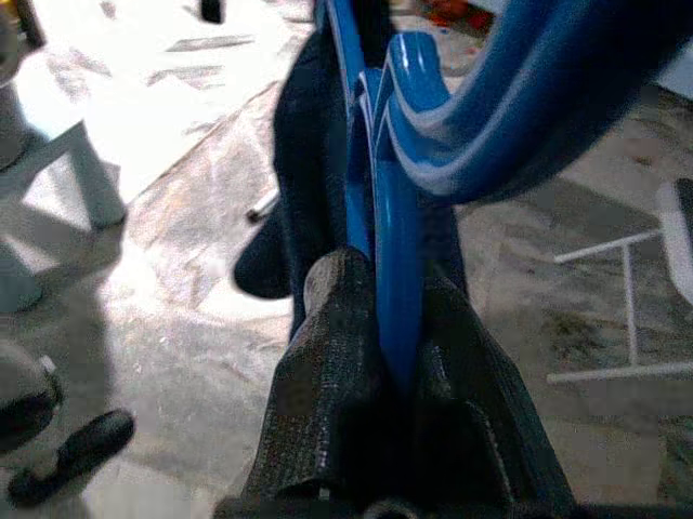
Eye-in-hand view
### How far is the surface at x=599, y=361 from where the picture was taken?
1.030m

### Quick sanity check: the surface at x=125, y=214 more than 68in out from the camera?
no

